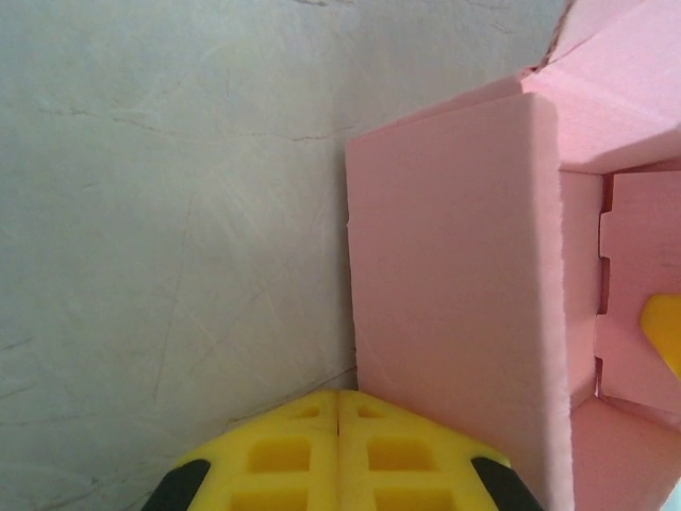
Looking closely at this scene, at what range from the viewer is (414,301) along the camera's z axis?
80mm

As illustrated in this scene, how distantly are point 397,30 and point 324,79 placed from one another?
1.07 inches

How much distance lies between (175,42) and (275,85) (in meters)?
0.019

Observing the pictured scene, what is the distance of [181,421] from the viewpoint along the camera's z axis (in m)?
0.074

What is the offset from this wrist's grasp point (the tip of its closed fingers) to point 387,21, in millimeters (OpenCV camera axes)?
(12, -91, 5)

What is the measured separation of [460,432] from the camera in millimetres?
71

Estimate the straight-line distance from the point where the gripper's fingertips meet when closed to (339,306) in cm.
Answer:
2.4

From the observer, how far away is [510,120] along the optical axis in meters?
0.066

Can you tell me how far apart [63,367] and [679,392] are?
205 millimetres

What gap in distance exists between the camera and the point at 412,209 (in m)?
0.078

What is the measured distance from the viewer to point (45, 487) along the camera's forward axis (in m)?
0.062

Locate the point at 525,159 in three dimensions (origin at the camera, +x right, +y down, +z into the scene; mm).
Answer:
(30, -15, 65)

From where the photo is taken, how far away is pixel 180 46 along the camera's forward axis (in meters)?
0.069

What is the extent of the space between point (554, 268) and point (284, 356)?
2.09 inches

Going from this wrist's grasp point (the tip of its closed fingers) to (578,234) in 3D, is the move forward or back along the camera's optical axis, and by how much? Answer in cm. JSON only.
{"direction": "forward", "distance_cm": 7.0}

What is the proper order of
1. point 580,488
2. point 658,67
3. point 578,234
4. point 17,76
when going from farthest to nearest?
point 578,234 → point 580,488 → point 658,67 → point 17,76

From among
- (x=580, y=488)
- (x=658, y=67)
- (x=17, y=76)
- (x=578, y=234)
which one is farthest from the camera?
(x=578, y=234)

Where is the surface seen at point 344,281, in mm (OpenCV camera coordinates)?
(2, 6, 95)

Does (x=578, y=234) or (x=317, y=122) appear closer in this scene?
(x=317, y=122)

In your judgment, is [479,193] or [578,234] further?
[578,234]

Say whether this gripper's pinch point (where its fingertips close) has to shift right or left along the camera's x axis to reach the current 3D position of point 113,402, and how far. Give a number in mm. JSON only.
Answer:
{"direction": "left", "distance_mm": 36}

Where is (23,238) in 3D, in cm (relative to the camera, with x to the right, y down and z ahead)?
(-4.4, -0.3, 5.8)

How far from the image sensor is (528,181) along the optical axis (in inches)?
2.54

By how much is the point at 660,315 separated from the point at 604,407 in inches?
1.81

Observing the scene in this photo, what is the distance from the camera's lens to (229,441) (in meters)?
0.069
